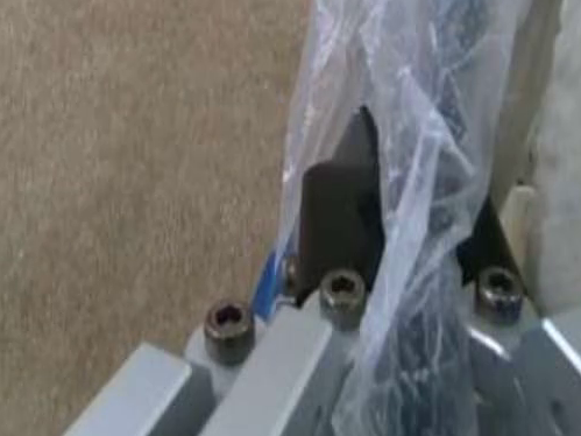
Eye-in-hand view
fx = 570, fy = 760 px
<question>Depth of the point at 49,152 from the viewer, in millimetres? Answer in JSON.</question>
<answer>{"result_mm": 411}</answer>
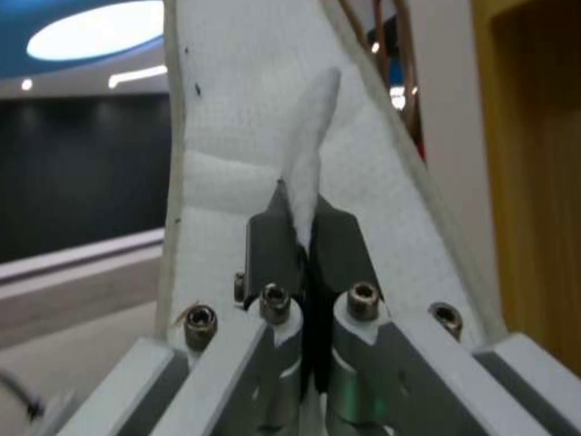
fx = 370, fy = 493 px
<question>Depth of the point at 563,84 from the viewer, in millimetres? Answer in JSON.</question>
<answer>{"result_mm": 650}</answer>
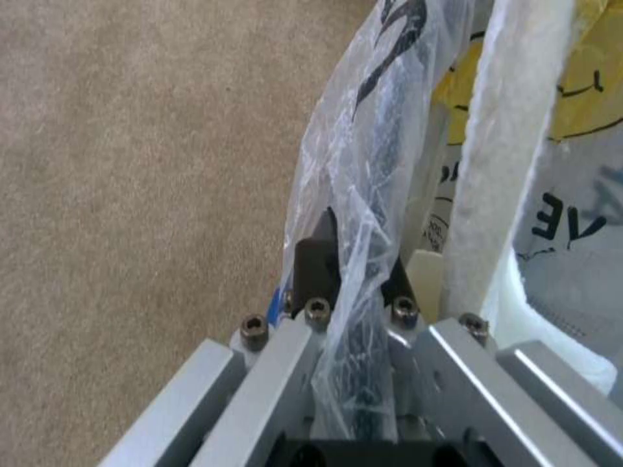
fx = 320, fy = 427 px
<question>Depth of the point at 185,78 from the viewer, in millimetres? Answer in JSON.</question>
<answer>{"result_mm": 484}</answer>
